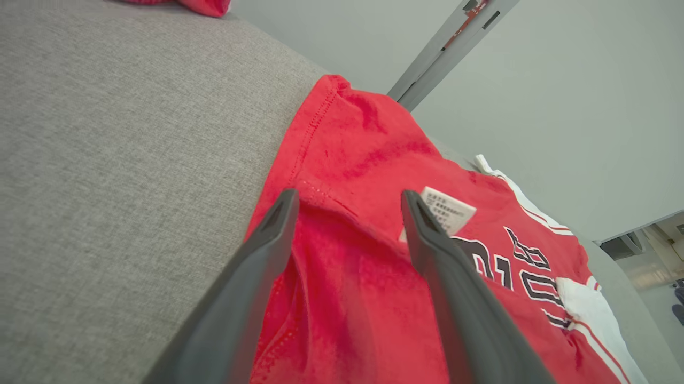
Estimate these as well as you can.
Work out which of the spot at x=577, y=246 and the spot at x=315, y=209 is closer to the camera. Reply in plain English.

Depth-wise, of the spot at x=577, y=246 and the spot at x=315, y=209, the nearer is the spot at x=315, y=209.

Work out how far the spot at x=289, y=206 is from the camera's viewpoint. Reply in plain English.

The camera's distance to the spot at x=289, y=206 comes out to 91 mm.

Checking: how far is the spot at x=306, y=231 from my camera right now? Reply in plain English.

From the viewpoint of this photo, the spot at x=306, y=231 is 138 mm away.

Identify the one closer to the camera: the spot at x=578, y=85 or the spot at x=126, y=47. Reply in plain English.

Comparing the spot at x=578, y=85 and the spot at x=126, y=47, the smaller distance from the camera belongs to the spot at x=126, y=47.

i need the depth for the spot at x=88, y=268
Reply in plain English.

The spot at x=88, y=268 is at a depth of 92 mm.

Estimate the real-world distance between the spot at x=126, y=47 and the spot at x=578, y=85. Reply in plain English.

A string stretched from the spot at x=126, y=47 to the spot at x=578, y=85 would measure 743 mm.

